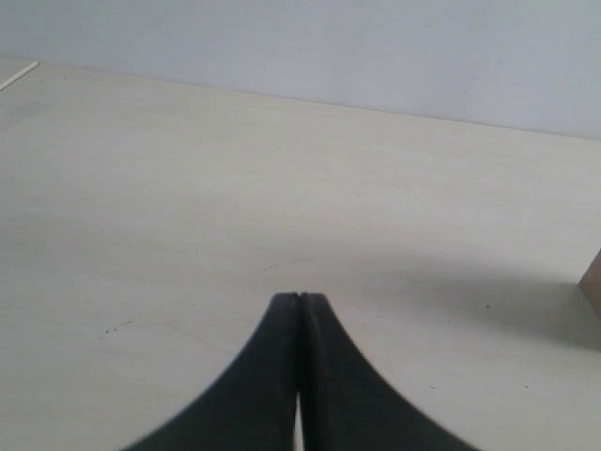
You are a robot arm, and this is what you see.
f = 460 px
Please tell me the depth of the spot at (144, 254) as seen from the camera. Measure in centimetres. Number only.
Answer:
37.5
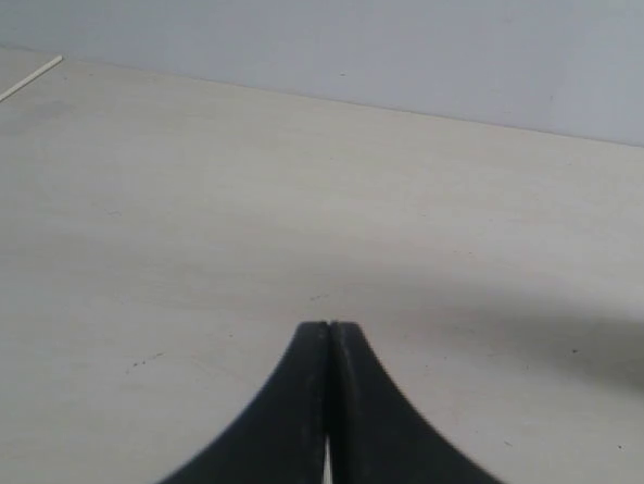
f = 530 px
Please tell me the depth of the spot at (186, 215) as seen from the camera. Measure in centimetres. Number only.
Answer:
45.5
